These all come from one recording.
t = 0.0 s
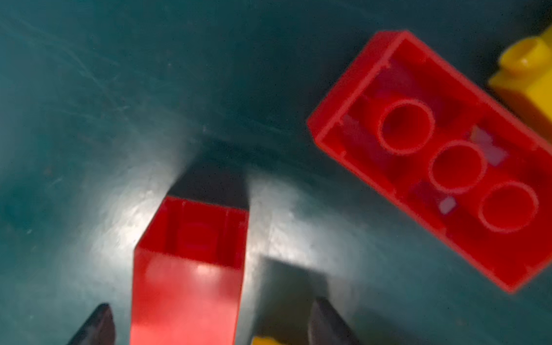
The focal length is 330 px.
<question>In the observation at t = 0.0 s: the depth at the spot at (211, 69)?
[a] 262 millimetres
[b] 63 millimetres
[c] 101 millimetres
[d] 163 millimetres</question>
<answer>c</answer>
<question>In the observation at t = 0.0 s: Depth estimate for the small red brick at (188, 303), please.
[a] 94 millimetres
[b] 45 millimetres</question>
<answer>a</answer>
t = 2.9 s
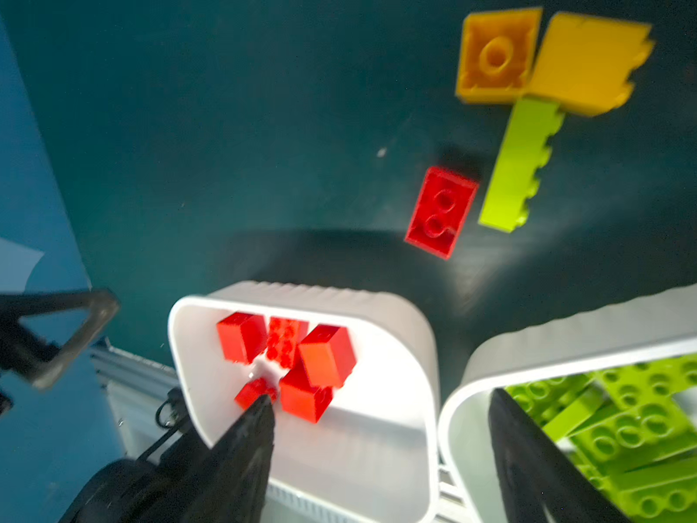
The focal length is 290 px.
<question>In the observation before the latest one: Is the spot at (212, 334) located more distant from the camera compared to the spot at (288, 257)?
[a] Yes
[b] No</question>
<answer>b</answer>
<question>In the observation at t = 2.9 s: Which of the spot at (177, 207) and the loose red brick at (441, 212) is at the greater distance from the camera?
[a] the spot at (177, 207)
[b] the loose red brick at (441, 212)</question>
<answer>a</answer>
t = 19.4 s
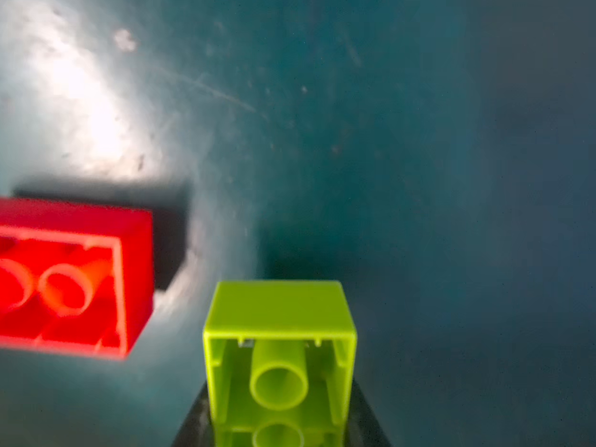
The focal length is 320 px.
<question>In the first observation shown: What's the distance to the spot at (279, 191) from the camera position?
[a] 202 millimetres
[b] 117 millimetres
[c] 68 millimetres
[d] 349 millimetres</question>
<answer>b</answer>
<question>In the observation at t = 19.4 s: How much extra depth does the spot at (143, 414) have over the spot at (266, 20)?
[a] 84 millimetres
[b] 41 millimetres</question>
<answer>b</answer>
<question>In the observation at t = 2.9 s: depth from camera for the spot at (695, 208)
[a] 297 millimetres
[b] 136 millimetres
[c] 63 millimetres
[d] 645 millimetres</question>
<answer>b</answer>
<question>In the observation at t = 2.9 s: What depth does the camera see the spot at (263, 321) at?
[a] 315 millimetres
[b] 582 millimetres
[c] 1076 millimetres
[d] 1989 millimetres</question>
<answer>a</answer>
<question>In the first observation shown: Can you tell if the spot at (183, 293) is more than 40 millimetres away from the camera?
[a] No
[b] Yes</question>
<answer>b</answer>
